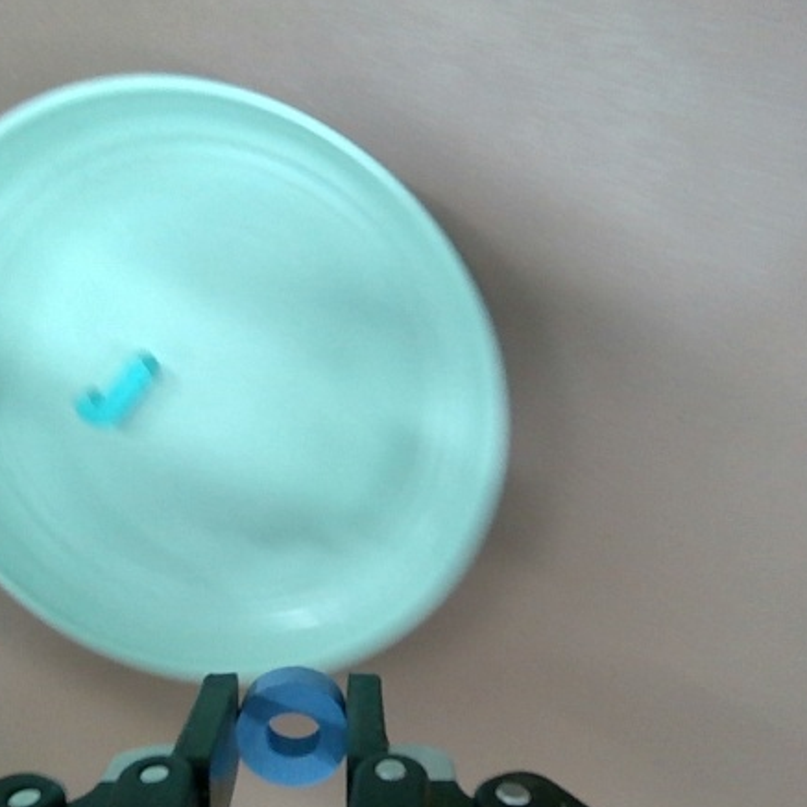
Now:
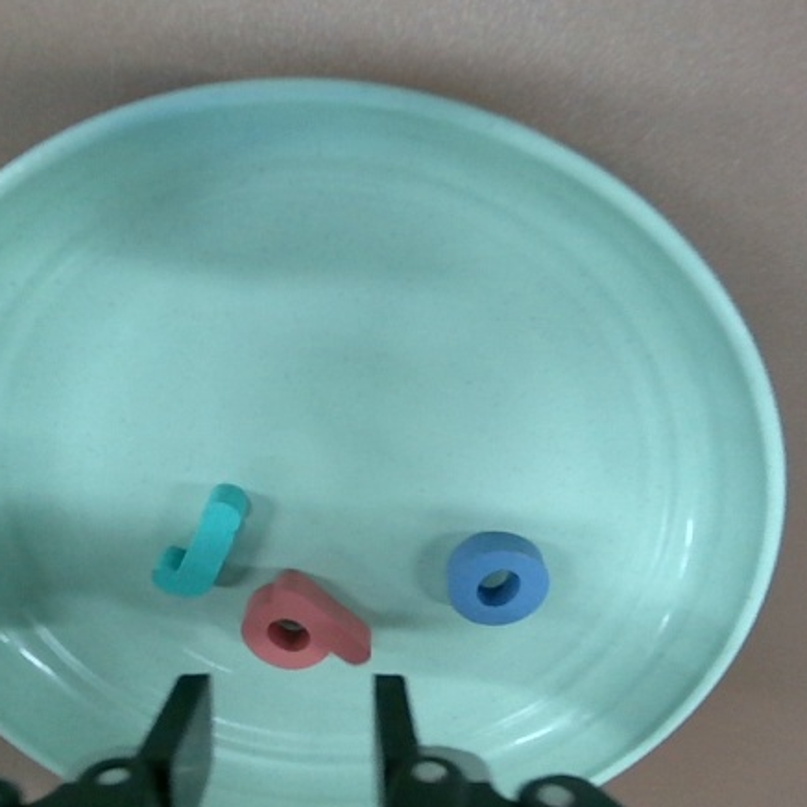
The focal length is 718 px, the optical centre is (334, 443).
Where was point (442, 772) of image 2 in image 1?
on the gripper
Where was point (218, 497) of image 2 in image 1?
[137, 357]
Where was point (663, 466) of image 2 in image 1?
[436, 427]
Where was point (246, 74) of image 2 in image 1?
[240, 83]
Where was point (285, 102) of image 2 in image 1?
[248, 104]
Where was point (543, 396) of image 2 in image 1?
[372, 355]
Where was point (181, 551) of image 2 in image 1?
[101, 394]
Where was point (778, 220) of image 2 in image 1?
[547, 287]
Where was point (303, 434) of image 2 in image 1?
[208, 332]
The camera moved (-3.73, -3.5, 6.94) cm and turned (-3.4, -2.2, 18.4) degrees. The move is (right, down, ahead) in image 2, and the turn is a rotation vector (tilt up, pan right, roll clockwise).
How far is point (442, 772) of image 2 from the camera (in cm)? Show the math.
In image 1: it moves with the camera, so can't triangulate
Estimated depth: about 11.5 cm
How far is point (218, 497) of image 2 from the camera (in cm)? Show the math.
In image 1: (137, 357)
Lens distortion: small
Without the rotation = (137, 357) rotated by (3.4, 2.2, -18.4) degrees = (141, 377)
Parallax in y = 377 - 497 = -120 px
Pixels from centre = 377 - 443 = -66 px
Depth = (focal length * move down - pixels from centre * move ahead) / parallax = (718 * (-3.5) - (-66) * 6.94) / (-120) = (-2513 - (-458.04)) / (-120) = -2054.96 / (-120) = 17.1 cm
